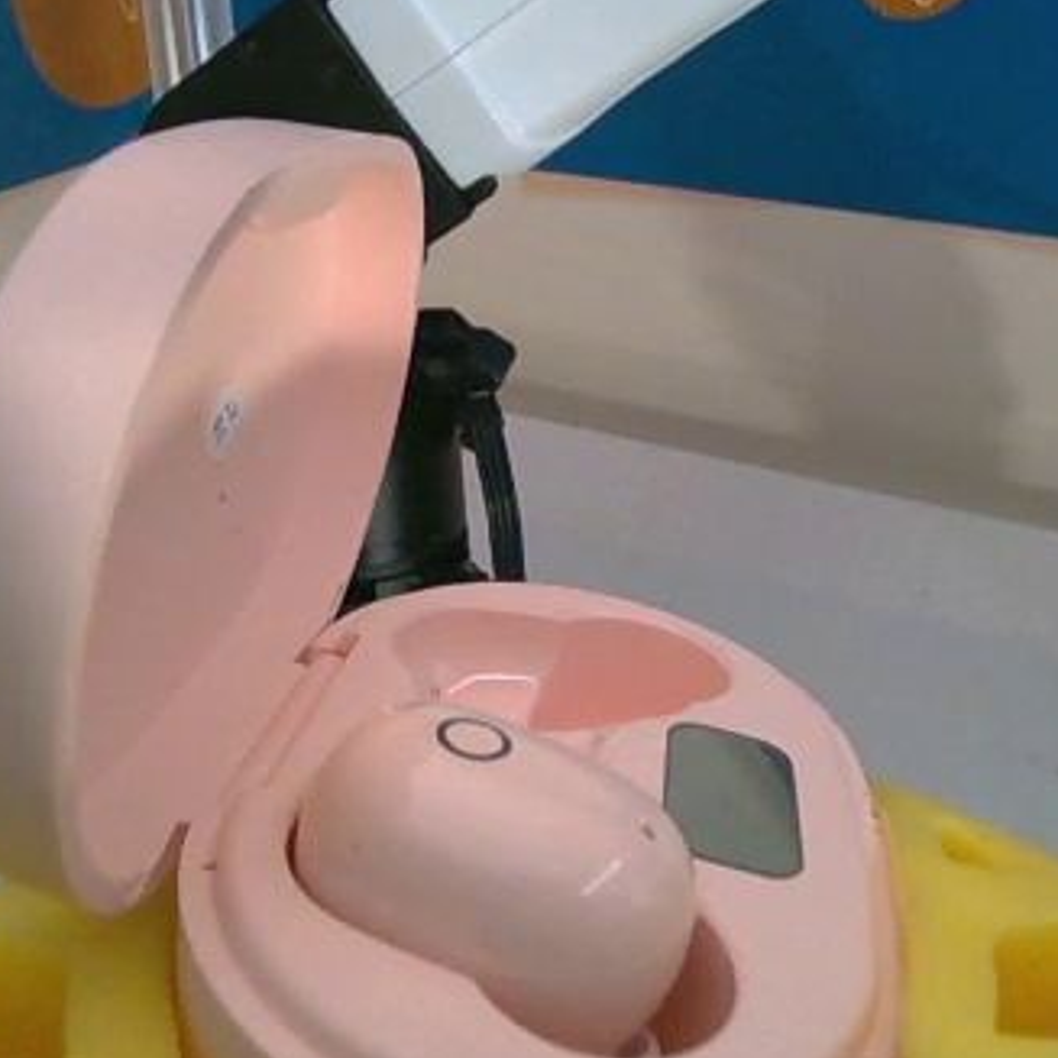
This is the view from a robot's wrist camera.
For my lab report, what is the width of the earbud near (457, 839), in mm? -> Roughly 14 millimeters.
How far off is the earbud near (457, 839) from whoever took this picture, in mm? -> Roughly 69 millimeters.
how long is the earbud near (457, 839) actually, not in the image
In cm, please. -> Roughly 2.3 centimeters.
